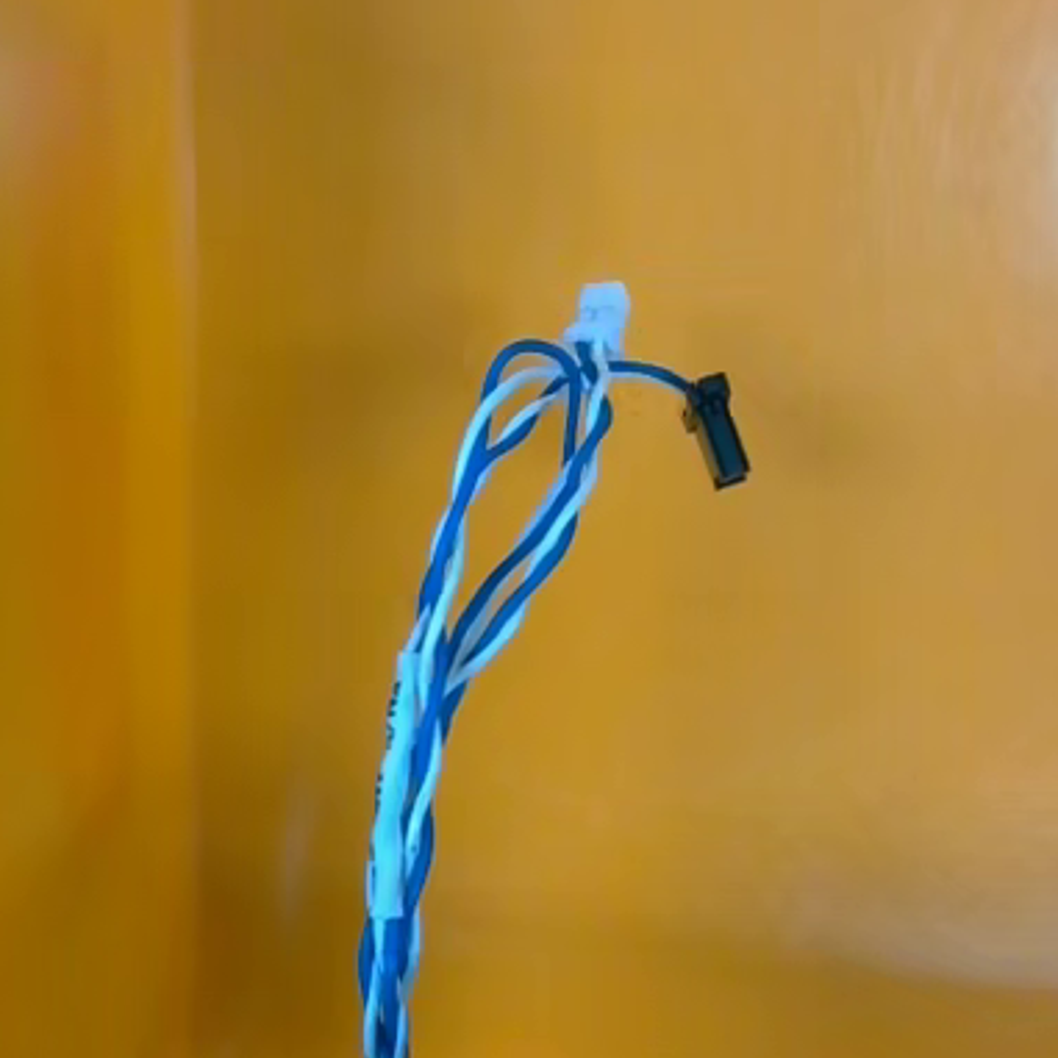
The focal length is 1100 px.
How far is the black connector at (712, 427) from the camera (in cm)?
14.9
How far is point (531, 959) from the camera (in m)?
0.175
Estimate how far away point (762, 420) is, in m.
0.147
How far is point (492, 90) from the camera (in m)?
0.139
